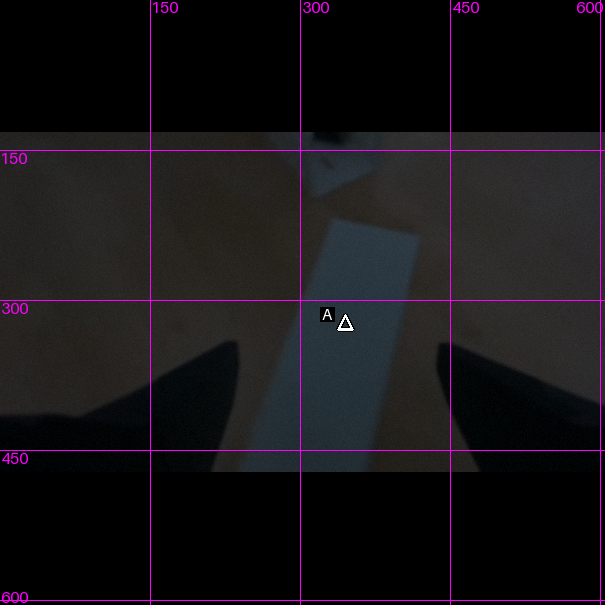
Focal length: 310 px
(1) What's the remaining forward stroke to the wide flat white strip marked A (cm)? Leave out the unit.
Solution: 5.6
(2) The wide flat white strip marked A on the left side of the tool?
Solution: No
